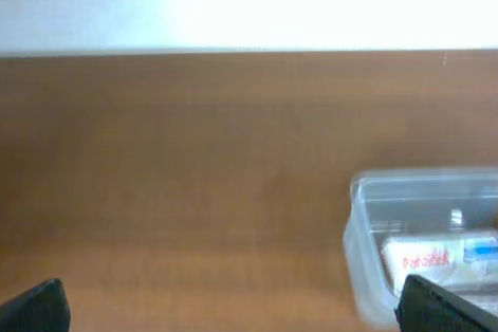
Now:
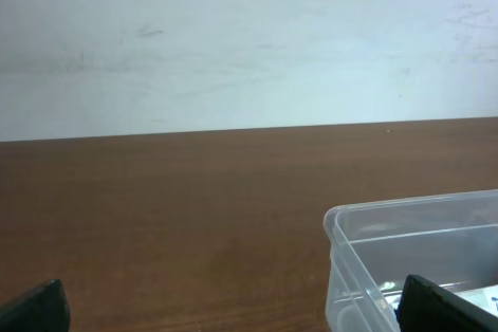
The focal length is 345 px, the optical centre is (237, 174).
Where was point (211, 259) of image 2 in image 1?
[265, 187]
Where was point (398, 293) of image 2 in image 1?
[399, 231]
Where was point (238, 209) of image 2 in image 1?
[289, 144]
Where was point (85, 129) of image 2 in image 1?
[157, 45]
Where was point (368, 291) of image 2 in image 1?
[367, 247]
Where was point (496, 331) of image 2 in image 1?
on the gripper
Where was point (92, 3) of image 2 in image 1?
out of view
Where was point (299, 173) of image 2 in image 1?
[346, 110]
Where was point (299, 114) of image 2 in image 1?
[358, 39]
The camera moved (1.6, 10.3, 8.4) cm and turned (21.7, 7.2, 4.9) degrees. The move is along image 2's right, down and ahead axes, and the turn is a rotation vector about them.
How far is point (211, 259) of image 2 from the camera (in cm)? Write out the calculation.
Match in image 1: (265, 187)
Lens distortion: small
Without the rotation = (265, 187) rotated by (-21.7, -7.2, -4.9) degrees = (229, 326)
Parallax in y = 326 − 259 = 67 px
Pixels from centre = 326 − 174 = 152 px
Depth = (focal length × move down − pixels from centre × move ahead) ÷ parallax = (345 × 10.3 − 152 × 8.4) ÷ 67 = (3553.5 − 1276.8) ÷ 67 = 2276.7 ÷ 67 = 34.0 cm
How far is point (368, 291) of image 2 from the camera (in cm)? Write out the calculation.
Match in image 1: (367, 247)
Lens distortion: small
Without the rotation = (367, 247) rotated by (-21.7, -7.2, -4.9) degrees = (348, 384)
Parallax in y = 384 − 291 = 93 px
Pixels from centre = 384 − 174 = 210 px
Depth = (focal length × move down − pixels from centre × move ahead) ÷ parallax = (345 × 10.3 − 210 × 8.4) ÷ 93 = (3553.5 − 1764) ÷ 93 = 1789.5 ÷ 93 = 19.2 cm
